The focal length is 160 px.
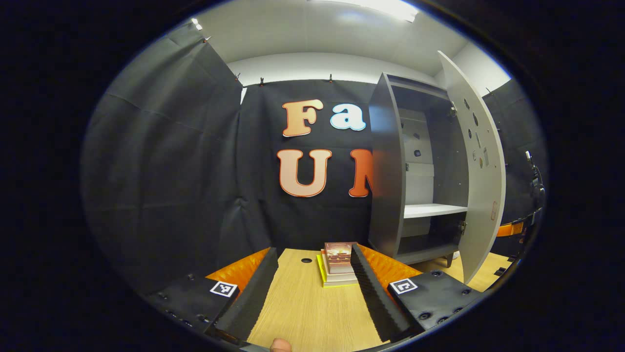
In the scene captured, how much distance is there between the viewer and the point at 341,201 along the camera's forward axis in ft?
2.855

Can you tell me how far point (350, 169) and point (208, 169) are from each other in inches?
30.96

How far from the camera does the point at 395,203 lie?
1.539 feet

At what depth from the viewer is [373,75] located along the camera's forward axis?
52.97 inches

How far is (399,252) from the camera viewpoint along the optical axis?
471 mm

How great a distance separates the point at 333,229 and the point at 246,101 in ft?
3.903

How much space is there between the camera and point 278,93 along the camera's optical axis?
1.032 meters

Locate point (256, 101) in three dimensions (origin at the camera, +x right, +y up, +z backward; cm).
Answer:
(-41.1, 64.0, -98.8)

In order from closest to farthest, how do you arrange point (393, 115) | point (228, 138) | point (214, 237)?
1. point (393, 115)
2. point (214, 237)
3. point (228, 138)

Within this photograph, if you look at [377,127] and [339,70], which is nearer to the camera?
[377,127]

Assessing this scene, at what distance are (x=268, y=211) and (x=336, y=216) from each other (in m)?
0.420

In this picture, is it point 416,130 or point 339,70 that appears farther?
point 339,70

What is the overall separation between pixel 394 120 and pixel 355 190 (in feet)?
1.666

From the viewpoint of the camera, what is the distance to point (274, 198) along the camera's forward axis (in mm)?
939

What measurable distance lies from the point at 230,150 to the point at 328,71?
57.55 inches

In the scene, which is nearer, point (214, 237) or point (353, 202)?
point (214, 237)

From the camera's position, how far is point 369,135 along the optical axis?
2.986 ft

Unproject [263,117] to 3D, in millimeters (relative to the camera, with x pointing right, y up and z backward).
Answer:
(-345, 491, -1003)

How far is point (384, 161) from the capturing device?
1.968 ft

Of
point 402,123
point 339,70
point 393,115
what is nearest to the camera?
point 393,115

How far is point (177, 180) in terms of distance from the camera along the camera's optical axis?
46.1cm

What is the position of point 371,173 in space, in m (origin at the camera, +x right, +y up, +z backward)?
(0.347, 0.025, -0.853)

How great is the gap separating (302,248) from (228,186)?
626mm
